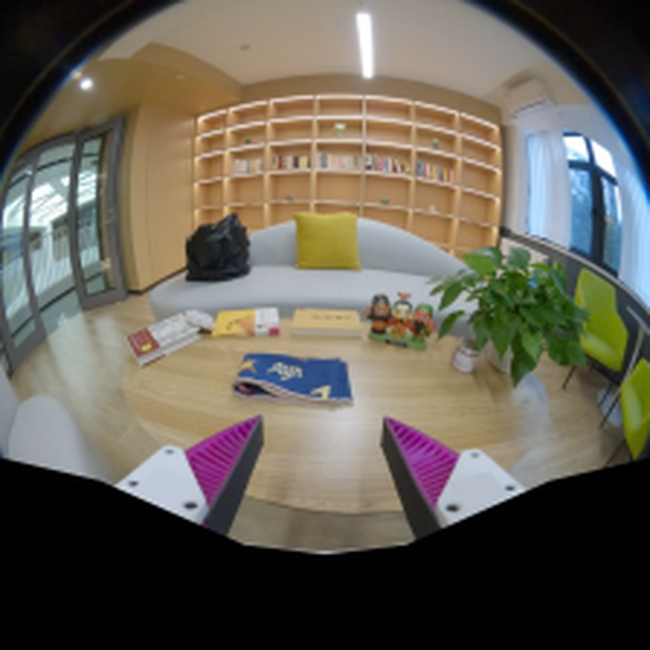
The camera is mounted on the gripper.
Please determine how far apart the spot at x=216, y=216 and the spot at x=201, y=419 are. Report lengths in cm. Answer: 336.2 cm
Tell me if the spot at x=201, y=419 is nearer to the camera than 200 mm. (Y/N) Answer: N
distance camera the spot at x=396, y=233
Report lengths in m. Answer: 1.623 m
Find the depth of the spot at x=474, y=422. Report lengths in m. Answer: 0.436 m
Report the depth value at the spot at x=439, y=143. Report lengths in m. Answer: 2.237 m
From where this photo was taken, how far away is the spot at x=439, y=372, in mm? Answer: 589 mm
